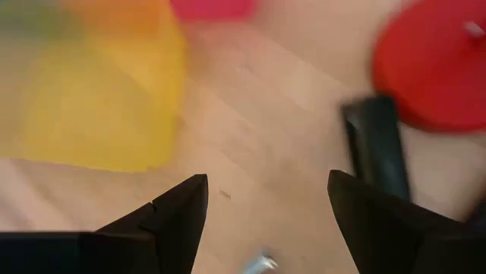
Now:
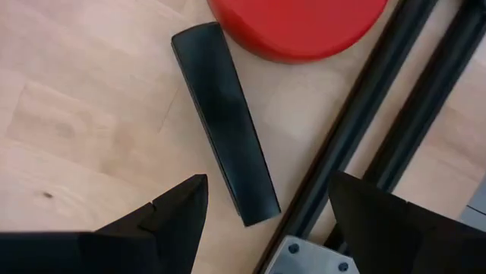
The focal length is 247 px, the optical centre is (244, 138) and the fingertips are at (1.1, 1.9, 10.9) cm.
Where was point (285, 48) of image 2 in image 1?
[443, 122]
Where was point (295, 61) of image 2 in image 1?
[451, 132]
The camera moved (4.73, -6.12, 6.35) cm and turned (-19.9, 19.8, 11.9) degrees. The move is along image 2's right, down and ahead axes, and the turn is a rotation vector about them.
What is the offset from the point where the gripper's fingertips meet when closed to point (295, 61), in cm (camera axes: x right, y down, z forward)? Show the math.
Match in image 1: (451, 132)
Lens distortion: small
With the camera's turn undone = (451, 132) rotated by (19.9, -19.8, -11.9) degrees = (333, 20)
Disparity in y = 20 - 61 = -41 px
Pixels from centre = 20 - 138 = -118 px
Depth = (focal length * move down - pixels from centre * move ahead) / disparity = (247 * (-6.12) - (-118) * 6.35) / (-41) = (-1511.64 - (-749.3)) / (-41) = -762.34 / (-41) = 18.6 cm
Right of the camera = (x - centre x) * depth / focal length = (295 - 244) * 18.6 / 247 = 3.8 cm
Down from the camera = (y - centre y) * depth / focal length = (61 - 138) * 18.6 / 247 = -5.8 cm
Offset = (right, down, depth) - fingertips = (3.8, -5.8, 18.6) - (1.1, 1.9, 10.9) = (2.7, -7.7, 7.7) cm
Is that point where the fingertips would close? no
